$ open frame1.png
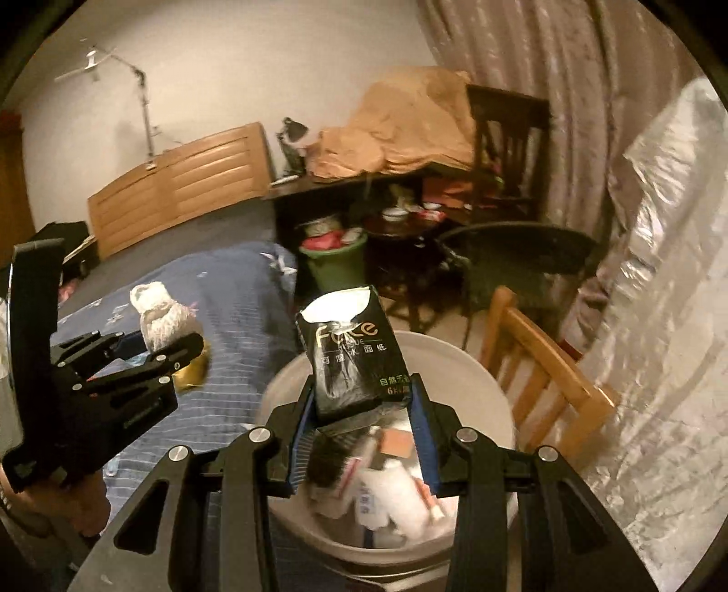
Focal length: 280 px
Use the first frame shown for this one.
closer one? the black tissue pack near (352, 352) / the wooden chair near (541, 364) Going with the black tissue pack.
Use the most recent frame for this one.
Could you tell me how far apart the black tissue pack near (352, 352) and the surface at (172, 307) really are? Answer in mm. Estimated: 149 mm.
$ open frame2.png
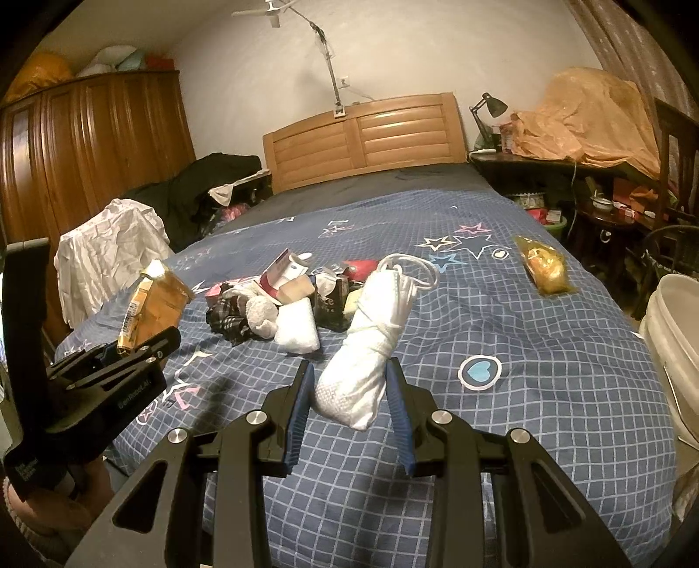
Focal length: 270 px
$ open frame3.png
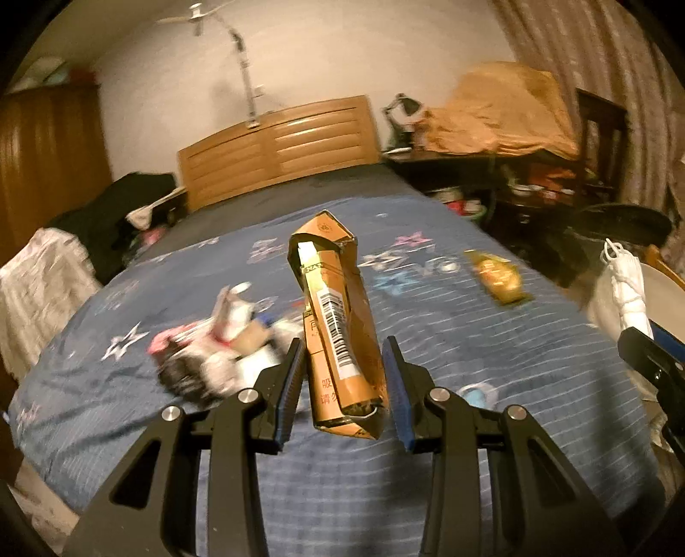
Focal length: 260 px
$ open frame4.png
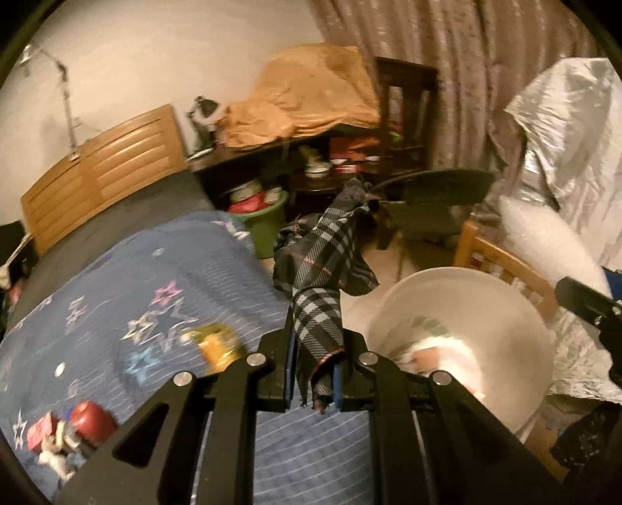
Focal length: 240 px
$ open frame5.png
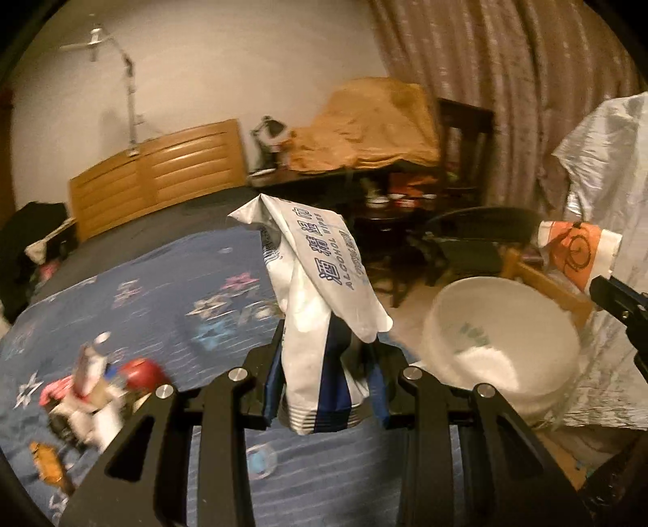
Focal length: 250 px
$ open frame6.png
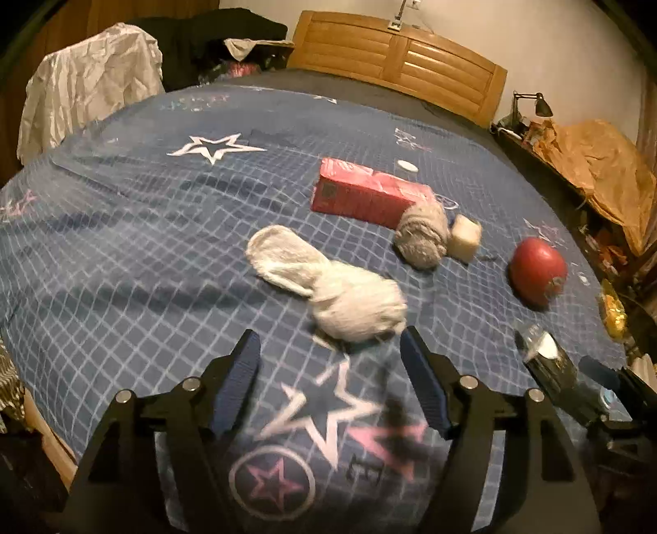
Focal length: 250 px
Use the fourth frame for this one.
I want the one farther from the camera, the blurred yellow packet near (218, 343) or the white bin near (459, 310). The white bin is more distant.
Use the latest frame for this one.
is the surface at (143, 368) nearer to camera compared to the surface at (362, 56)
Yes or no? yes
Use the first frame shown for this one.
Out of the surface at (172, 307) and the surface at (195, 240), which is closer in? The closer one is the surface at (172, 307).
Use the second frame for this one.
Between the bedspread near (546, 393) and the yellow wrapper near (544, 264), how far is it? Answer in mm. ~179 mm
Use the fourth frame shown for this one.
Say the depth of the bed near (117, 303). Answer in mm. Roughly 398 mm from the viewpoint.
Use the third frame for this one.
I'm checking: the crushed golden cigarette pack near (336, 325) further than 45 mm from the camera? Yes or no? yes
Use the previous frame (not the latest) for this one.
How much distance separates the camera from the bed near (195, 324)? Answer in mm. Approximately 387 mm.
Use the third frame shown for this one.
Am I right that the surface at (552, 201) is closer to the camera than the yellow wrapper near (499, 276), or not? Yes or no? no
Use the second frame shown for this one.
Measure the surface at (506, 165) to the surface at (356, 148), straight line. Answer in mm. Roughly 1087 mm.
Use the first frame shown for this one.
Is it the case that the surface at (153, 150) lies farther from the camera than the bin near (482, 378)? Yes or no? yes
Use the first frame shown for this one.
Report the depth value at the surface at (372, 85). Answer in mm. About 1393 mm.
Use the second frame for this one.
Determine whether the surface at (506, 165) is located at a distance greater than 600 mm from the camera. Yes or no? yes
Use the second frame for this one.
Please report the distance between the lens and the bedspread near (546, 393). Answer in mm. 152 mm, roughly.
